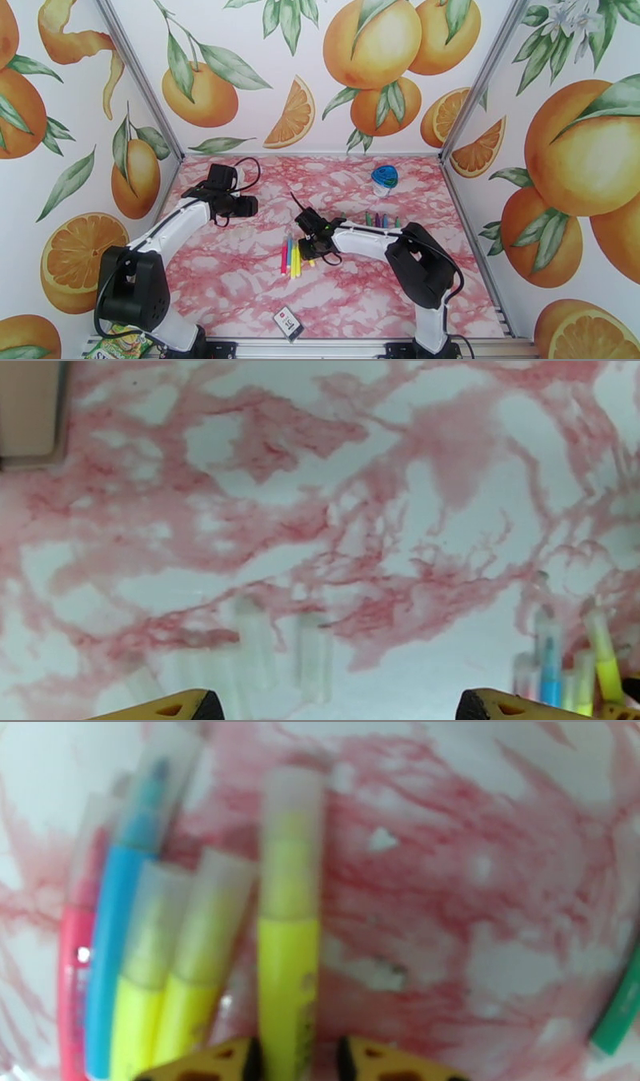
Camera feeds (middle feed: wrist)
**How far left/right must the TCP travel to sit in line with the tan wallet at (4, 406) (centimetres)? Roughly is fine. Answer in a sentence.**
The arm's lateral step to align the jaws with the tan wallet at (4, 406) is 18 centimetres to the left.

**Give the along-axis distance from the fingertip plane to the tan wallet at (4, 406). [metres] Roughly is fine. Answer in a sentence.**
Measured along the approach axis, the fingertips are short of the tan wallet at (4, 406) by 0.11 metres.

